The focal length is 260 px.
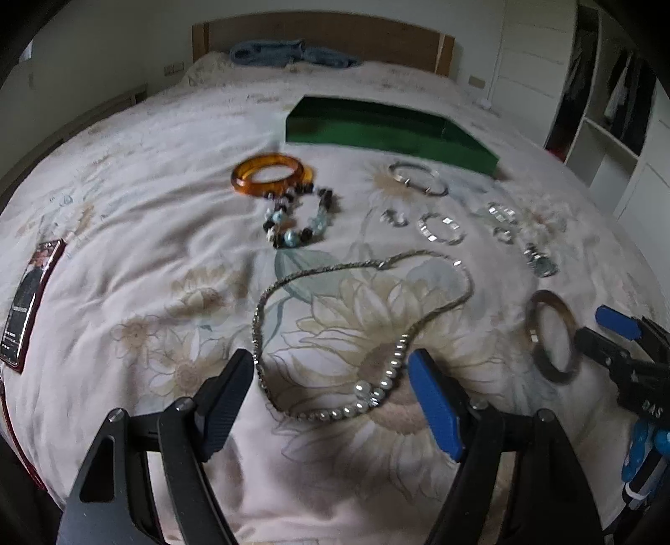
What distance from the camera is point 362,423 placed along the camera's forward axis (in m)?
0.11

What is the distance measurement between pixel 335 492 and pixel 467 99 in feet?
5.44

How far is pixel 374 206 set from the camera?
8.39 inches

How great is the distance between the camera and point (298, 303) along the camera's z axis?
0.491 ft

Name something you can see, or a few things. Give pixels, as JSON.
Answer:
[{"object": "necklace", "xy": [360, 331]}]

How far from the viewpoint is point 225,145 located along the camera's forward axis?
28.5 centimetres

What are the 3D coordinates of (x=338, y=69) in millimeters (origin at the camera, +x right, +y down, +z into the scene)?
(35, -1192, 1084)

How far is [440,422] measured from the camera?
2.90 inches

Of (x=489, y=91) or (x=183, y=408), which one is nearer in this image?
(x=183, y=408)

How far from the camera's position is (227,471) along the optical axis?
94 millimetres

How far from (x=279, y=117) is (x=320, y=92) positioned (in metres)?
0.34

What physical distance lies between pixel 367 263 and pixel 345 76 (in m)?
1.34

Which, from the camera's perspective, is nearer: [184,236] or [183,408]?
[183,408]

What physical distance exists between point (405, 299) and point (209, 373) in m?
0.12

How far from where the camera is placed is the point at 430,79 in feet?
3.71

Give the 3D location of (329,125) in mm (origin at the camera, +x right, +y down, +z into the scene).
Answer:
(-2, -189, 270)

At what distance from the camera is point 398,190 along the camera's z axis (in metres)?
0.23

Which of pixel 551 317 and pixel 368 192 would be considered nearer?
pixel 551 317
